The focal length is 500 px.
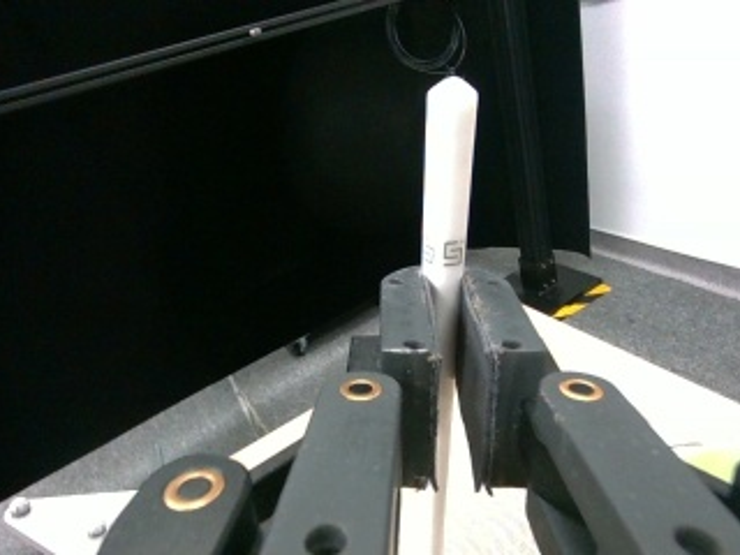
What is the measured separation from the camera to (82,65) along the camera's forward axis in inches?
43.77

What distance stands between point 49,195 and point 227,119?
0.45 meters

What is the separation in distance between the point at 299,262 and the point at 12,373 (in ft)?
2.55

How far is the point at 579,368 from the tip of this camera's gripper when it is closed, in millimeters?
493

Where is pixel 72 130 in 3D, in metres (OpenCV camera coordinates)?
(-0.662, -0.328, 1.150)

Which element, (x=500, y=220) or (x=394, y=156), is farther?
(x=500, y=220)

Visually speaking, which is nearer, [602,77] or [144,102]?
[144,102]

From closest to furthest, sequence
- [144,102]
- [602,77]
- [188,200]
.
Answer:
[144,102], [188,200], [602,77]

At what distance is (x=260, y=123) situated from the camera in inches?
53.16

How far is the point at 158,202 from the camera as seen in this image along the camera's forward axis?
4.253 feet

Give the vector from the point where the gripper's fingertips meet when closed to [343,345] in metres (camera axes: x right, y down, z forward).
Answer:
(-0.104, 0.229, 1.645)

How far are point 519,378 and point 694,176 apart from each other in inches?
66.69

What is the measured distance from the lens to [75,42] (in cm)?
109.2

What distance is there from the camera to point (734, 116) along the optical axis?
1.27 m

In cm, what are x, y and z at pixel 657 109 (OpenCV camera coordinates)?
(86.8, -50.5, 145.8)

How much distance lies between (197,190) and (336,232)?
44.0cm

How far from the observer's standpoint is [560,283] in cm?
172.5

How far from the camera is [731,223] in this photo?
1.40 meters

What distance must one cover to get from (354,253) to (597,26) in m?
1.04

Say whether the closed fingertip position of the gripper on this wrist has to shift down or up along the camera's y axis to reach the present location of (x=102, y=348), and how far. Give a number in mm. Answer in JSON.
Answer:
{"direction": "down", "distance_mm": 179}

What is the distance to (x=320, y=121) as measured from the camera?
56.27 inches

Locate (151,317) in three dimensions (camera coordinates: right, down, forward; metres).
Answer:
(-0.593, 0.111, 1.398)

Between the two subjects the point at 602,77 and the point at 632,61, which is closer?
the point at 632,61

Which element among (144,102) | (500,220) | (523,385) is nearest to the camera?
(523,385)

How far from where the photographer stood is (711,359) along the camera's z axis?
1.25 metres

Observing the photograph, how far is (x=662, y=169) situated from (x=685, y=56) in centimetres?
34.1

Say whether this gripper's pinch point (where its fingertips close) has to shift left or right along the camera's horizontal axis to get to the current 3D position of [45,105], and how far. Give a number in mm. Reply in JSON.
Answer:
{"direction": "left", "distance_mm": 711}
